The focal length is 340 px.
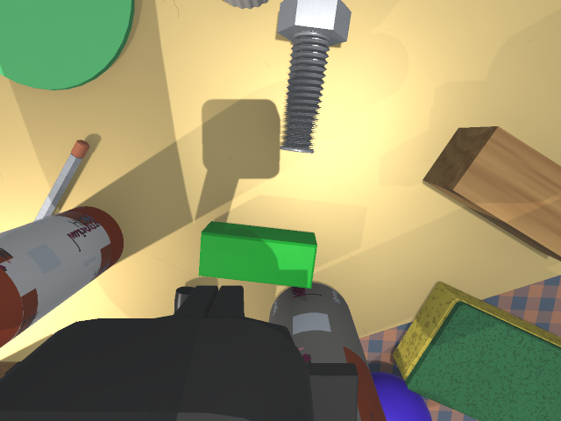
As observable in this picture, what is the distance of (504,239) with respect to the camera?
0.681 ft

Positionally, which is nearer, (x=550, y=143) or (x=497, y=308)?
(x=550, y=143)

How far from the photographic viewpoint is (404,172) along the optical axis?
0.20 metres

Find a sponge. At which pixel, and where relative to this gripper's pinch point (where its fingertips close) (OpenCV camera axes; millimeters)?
[481,360], offset (140, 45, 48)

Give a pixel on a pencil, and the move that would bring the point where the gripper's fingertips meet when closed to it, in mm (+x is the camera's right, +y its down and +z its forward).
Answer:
(63, 179), offset (-104, -58, 58)

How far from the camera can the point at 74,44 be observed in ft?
0.61

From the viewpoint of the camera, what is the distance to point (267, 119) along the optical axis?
0.643 feet

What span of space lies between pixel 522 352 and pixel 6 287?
0.25 meters

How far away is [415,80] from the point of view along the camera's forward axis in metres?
0.19

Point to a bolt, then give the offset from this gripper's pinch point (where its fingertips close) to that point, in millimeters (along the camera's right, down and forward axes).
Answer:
(308,61), offset (40, -114, 25)

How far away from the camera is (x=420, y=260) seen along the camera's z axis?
0.21 meters

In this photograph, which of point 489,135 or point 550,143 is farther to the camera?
point 550,143

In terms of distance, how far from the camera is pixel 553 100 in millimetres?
189

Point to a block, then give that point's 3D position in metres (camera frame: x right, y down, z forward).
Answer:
[258, 254], at (-0.012, 0.025, 0.186)

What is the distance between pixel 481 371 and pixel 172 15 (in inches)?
10.44

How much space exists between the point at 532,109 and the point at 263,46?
0.16 m

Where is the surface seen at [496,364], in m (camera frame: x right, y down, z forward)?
(0.123, 0.087, 0.191)

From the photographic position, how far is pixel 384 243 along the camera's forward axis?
8.28 inches

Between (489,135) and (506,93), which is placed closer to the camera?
(489,135)

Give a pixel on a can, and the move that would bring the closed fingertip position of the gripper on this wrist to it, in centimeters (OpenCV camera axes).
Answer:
(327, 337), offset (4.7, 1.9, 1.4)

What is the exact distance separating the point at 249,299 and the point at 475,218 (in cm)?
15.0

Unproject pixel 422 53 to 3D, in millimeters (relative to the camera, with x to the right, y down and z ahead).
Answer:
(78, -87, 186)
